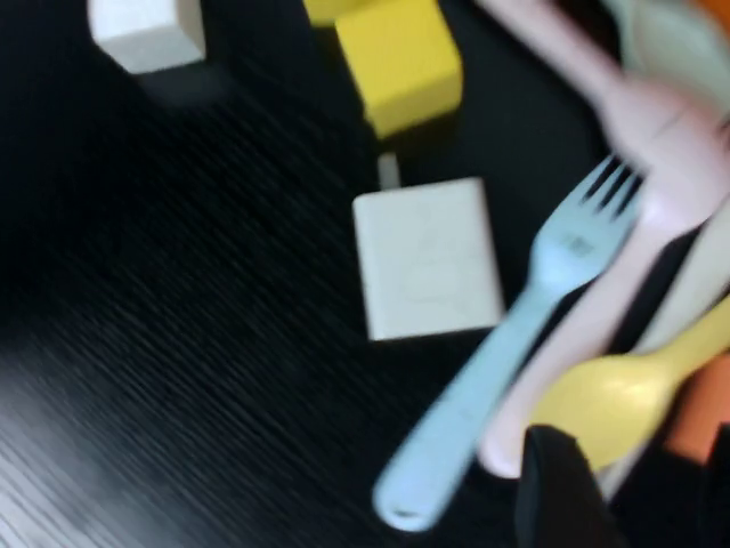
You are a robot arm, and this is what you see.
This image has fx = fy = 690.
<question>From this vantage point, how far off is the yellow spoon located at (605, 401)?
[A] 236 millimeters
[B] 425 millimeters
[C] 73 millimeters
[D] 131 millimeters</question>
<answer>A</answer>
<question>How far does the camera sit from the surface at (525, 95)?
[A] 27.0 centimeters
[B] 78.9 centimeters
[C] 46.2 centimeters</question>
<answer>A</answer>
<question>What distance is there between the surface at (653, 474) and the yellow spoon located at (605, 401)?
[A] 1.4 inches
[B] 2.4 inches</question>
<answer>A</answer>
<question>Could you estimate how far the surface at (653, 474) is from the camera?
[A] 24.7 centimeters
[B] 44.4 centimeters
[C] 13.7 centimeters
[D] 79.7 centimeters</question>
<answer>A</answer>
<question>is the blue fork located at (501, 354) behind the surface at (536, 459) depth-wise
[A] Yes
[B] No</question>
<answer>A</answer>
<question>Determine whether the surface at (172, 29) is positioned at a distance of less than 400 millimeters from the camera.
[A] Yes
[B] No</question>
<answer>A</answer>
